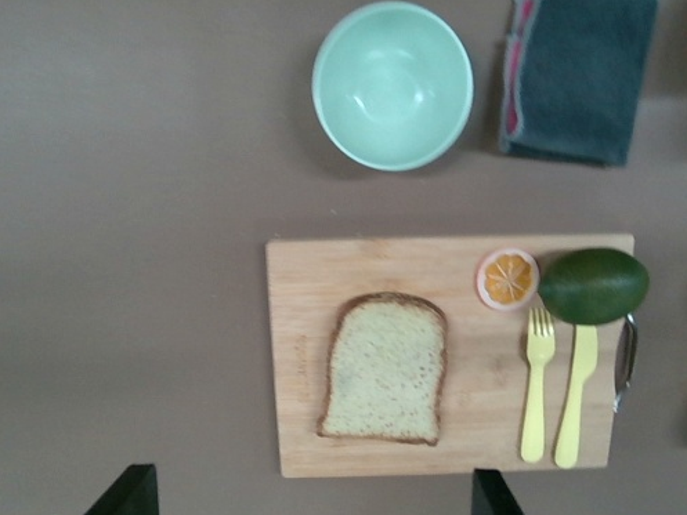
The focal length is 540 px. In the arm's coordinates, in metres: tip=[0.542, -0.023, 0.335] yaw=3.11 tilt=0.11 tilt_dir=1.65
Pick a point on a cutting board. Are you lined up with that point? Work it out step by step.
Cutting board: pixel (315, 276)
Where the gripper would land: (334, 271)
Error right in the picture ≈ -0.017 m
Error up in the picture ≈ -0.005 m
Picture right, in the arm's axes = (cos(yaw), sin(yaw)) = (cos(3.11), sin(3.11)) = (-1.000, 0.032)
Picture up, in the arm's axes = (-sin(yaw), cos(yaw)) = (-0.032, -1.000)
Move = error right × picture right + error up × picture up = -0.017 × (-1.000, 0.032) + (-0.005) × (-0.032, -1.000) = (0.017, 0.004) m
Goal = tip + move = (0.542, -0.023) + (0.017, 0.004) = (0.559, -0.019) m
Distance to move = √(0.017² + 0.004²) = 0.017 m
Lined up (within 0.02 m)? 0.017 < 0.02, so yes
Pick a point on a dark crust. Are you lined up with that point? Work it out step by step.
Dark crust: pixel (383, 297)
Where the gripper would land: (334, 271)
Error right in the picture ≈ 0.044 m
Error up in the picture ≈ -0.024 m
Picture right, in the arm's axes = (cos(yaw), sin(yaw)) = (cos(3.11), sin(3.11)) = (-1.000, 0.032)
Picture up, in the arm's axes = (-sin(yaw), cos(yaw)) = (-0.032, -1.000)
Move = error right × picture right + error up × picture up = 0.044 × (-1.000, 0.032) + (-0.024) × (-0.032, -1.000) = (-0.043, 0.025) m
Goal = tip + move = (0.542, -0.023) + (-0.043, 0.025) = (0.499, 0.002) m
Distance to move = √((-0.043)² + 0.025²) = 0.050 m
Lined up (within 0.02 m)? 0.050 ≥ 0.02, so no
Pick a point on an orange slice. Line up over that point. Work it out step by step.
Orange slice: pixel (509, 269)
Where the gripper would land: (334, 271)
Error right in the picture ≈ 0.155 m
Error up in the picture ≈ 0.001 m
Picture right, in the arm's axes = (cos(yaw), sin(yaw)) = (cos(3.11), sin(3.11)) = (-1.000, 0.032)
Picture up, in the arm's axes = (-sin(yaw), cos(yaw)) = (-0.032, -1.000)
Move = error right × picture right + error up × picture up = 0.155 × (-1.000, 0.032) + 0.001 × (-0.032, -1.000) = (-0.155, 0.004) m
Goal = tip + move = (0.542, -0.023) + (-0.155, 0.004) = (0.387, -0.019) m
Distance to move = √((-0.155)² + 0.004²) = 0.155 m
Lined up before the move (within 0.02 m)? 0.155 ≥ 0.02, so no
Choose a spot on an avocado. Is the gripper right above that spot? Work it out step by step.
Avocado: pixel (595, 285)
Where the gripper would land: (334, 271)
Error right in the picture ≈ 0.208 m
Error up in the picture ≈ -0.001 m
Picture right, in the arm's axes = (cos(yaw), sin(yaw)) = (cos(3.11), sin(3.11)) = (-1.000, 0.032)
Picture up, in the arm's axes = (-sin(yaw), cos(yaw)) = (-0.032, -1.000)
Move = error right × picture right + error up × picture up = 0.208 × (-1.000, 0.032) + (-0.001) × (-0.032, -1.000) = (-0.208, 0.008) m
Goal = tip + move = (0.542, -0.023) + (-0.208, 0.008) = (0.334, -0.015) m
Distance to move = √((-0.208)² + 0.008²) = 0.208 m
Lined up (within 0.02 m)? 0.208 ≥ 0.02, so no
